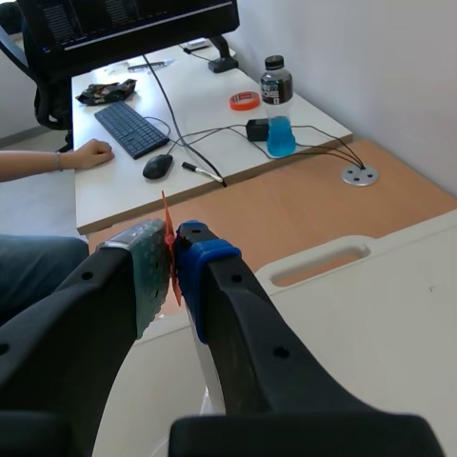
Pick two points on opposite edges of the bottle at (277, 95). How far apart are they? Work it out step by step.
True size: about 22.5 cm
Edge pixels: (275, 55), (281, 156)
Size in pixels = sqrt((281 - 275)^2 + (156 - 55)^2) = 101 px
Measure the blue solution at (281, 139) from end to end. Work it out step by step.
True size: about 9.0 cm
Edge pixels: (281, 117), (281, 156)
Size in pixels = 156 - 117 = 39 px
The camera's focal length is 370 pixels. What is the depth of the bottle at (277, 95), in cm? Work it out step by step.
Depth = focal length * true size / size in pixels = 370 * 22.5 / 101 = 82.4 cm
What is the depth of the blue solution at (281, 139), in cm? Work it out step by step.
Depth = focal length * true size / size in pixels = 370 * 9.0 / 39 = 85.4 cm
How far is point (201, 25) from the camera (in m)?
1.13
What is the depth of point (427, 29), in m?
0.62
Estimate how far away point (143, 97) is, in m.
1.33
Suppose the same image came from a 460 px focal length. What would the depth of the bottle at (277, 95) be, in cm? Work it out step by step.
Depth = focal length * true size / size in pixels = 460 * 22.5 / 101 = 102.5 cm
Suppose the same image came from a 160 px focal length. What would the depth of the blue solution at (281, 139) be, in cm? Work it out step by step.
Depth = focal length * true size / size in pixels = 160 * 9.0 / 39 = 36.9 cm
